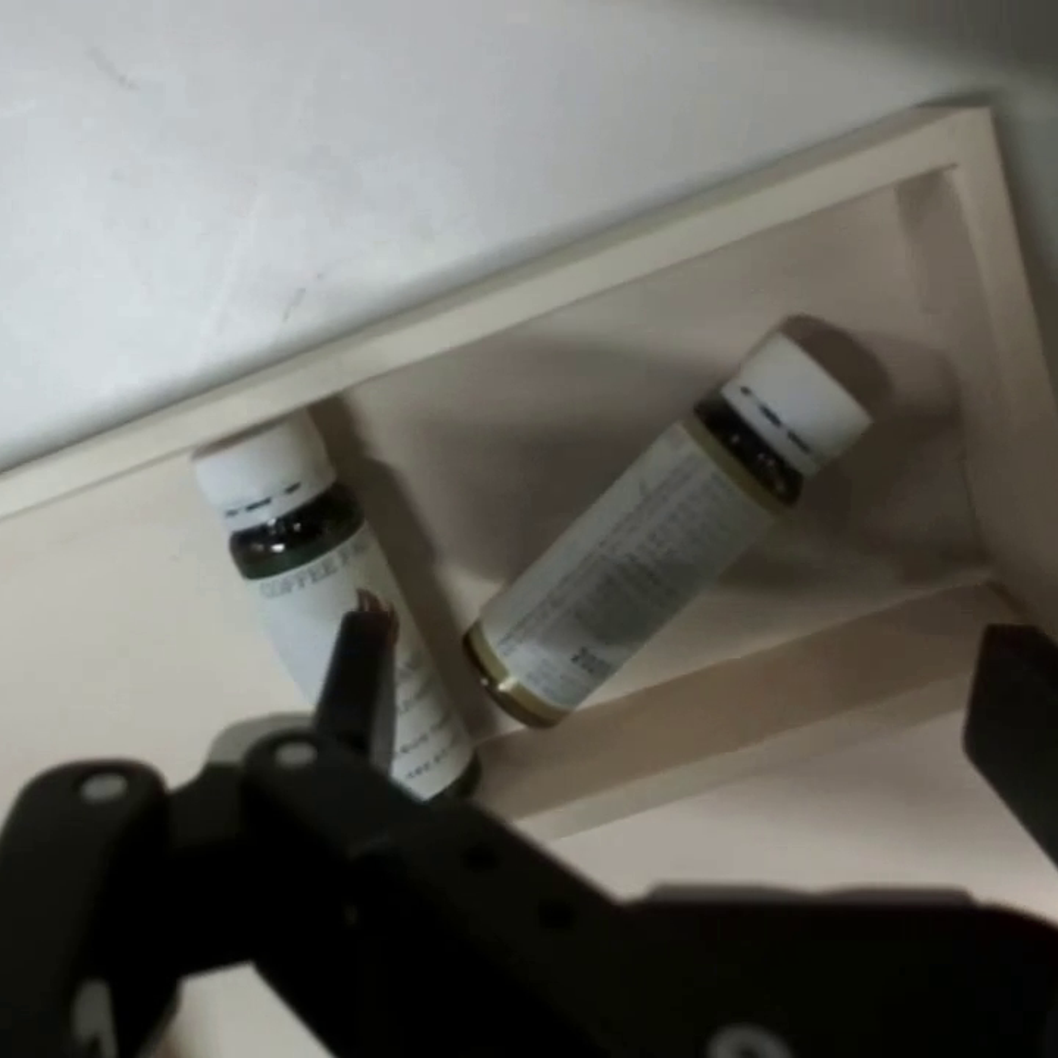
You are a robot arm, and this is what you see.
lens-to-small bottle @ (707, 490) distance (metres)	0.175
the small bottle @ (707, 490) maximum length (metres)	0.079
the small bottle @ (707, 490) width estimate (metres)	0.023
